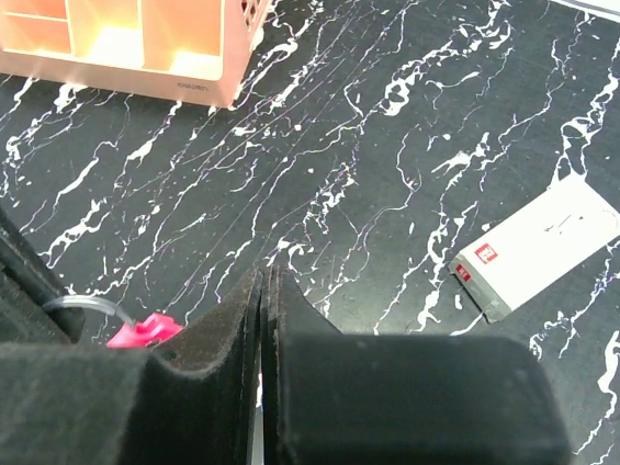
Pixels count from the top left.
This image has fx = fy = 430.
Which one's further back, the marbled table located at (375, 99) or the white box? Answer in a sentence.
Between the marbled table and the white box, the greater distance from the camera belongs to the marbled table.

